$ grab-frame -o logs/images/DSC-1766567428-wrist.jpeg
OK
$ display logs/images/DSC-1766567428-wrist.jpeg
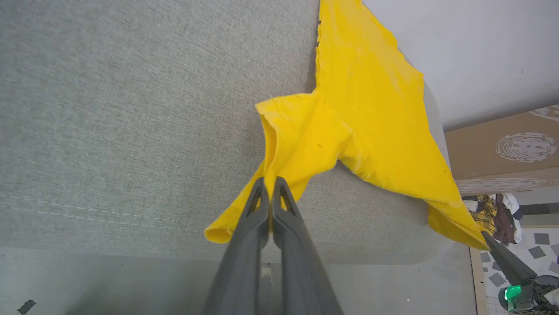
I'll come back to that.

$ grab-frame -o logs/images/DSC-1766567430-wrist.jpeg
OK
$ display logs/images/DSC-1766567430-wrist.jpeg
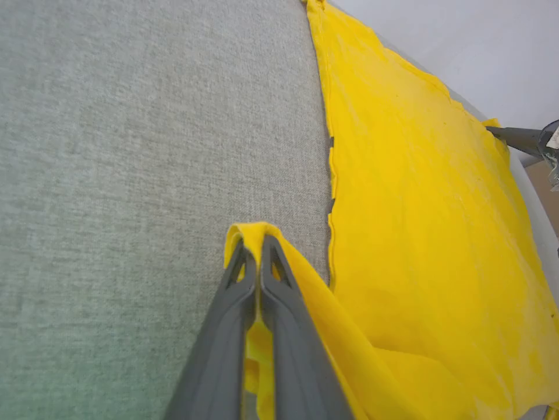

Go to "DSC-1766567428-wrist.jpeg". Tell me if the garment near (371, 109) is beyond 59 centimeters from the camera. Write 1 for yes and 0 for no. 0
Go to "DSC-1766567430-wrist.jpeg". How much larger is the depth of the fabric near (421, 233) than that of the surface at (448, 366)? Relative to the surface at (448, 366), the fabric near (421, 233) is further back by 3.4 centimeters.
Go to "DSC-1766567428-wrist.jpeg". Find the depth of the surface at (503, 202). The camera's distance to the surface at (503, 202) comes out to 121.7 centimeters.
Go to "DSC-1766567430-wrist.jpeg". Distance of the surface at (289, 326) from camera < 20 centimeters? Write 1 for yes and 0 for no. 1
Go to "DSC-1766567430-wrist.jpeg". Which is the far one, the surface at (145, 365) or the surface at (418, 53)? Between the surface at (418, 53) and the surface at (145, 365), the one that lies farther from the camera is the surface at (418, 53).
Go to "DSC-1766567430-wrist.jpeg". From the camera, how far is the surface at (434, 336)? The camera depth at the surface at (434, 336) is 16.3 centimeters.
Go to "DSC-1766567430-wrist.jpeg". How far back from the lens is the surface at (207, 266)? The range from the camera to the surface at (207, 266) is 11.6 centimeters.
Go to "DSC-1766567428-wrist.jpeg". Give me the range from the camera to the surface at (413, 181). From the lens, the surface at (413, 181) is about 31.2 centimeters away.
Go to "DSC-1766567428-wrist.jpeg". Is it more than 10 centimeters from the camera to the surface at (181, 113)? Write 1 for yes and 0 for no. 1
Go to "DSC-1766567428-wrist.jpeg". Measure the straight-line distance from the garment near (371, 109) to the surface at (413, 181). distance from the garment near (371, 109) to the surface at (413, 181) is roughly 12.8 centimeters
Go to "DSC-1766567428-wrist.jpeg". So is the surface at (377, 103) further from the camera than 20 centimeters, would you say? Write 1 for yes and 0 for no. 1
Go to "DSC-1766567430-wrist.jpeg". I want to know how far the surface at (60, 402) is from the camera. The camera's distance to the surface at (60, 402) comes out to 8.2 centimeters.
